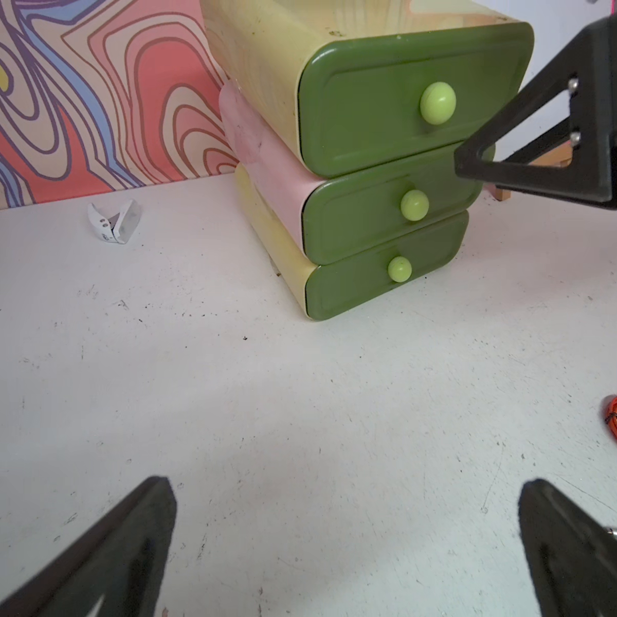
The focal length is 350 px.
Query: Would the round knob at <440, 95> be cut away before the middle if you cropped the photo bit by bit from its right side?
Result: yes
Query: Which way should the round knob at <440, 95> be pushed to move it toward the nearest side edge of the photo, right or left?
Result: right
